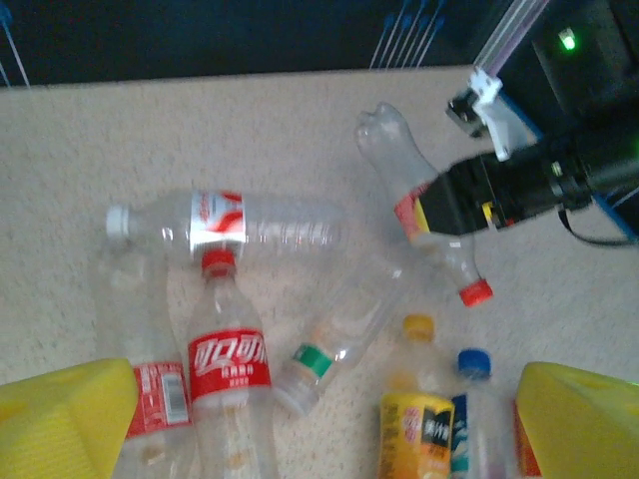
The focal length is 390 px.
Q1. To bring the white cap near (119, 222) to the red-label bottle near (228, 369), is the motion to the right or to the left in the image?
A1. right

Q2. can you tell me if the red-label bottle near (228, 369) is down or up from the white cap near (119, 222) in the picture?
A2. down

